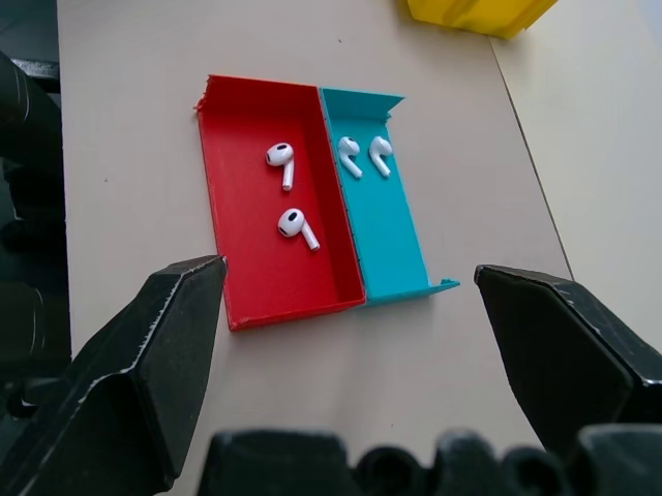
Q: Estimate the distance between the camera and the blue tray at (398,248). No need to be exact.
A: roughly 29 centimeters
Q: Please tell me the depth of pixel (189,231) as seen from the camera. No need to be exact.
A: roughly 24 centimeters
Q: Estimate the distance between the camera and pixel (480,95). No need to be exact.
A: roughly 40 centimeters
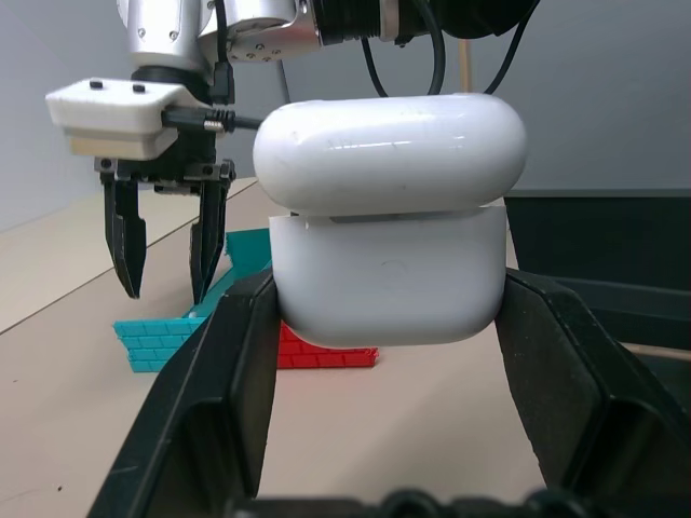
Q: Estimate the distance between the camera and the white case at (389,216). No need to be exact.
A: roughly 8 centimeters
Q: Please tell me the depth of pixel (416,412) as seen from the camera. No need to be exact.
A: roughly 17 centimeters
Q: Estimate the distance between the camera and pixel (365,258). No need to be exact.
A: roughly 8 centimeters
